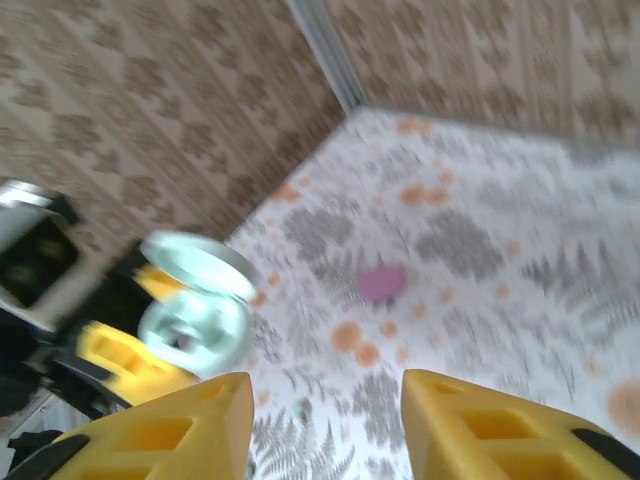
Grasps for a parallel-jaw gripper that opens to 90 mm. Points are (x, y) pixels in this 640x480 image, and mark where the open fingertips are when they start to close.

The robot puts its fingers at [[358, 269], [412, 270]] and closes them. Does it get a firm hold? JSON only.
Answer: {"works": false, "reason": "slips"}

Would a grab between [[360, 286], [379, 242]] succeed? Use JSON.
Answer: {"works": false, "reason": "slips"}

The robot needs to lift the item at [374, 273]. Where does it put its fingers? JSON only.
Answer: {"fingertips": [[378, 311], [385, 256]]}

